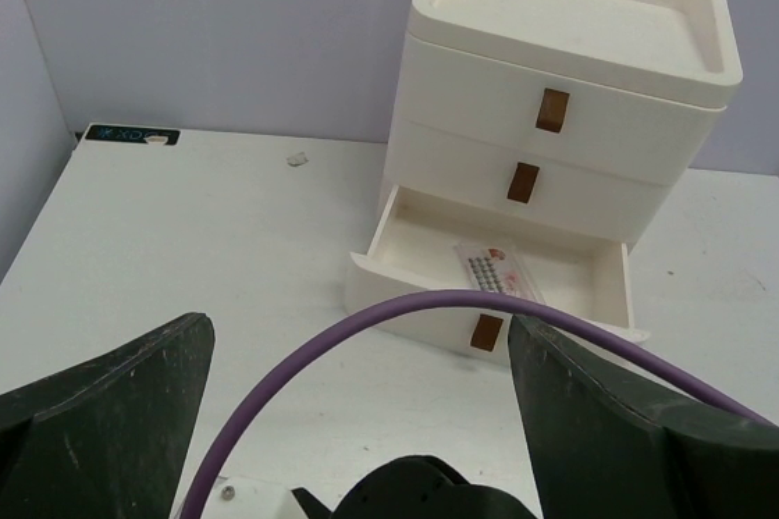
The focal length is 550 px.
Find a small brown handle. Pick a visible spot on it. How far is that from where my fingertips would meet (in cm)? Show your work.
Where the fingertips would meet: pixel (357, 327), depth ≈ 14.9 cm
Small brown handle: pixel (552, 110), depth ≈ 44.6 cm
Forward = object depth − fingertip depth = 44.6 − 14.9 = 29.7 cm
Right of the fingertips ≈ 14.9 cm
Down from the fingertips ≈ -14.4 cm
Total distance = √(forward² + right² + down²) = √(29.7² + 14.9² + (-14.4)²) = 36.2 cm
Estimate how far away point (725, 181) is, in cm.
78.5
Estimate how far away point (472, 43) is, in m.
0.440
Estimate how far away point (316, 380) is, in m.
0.481
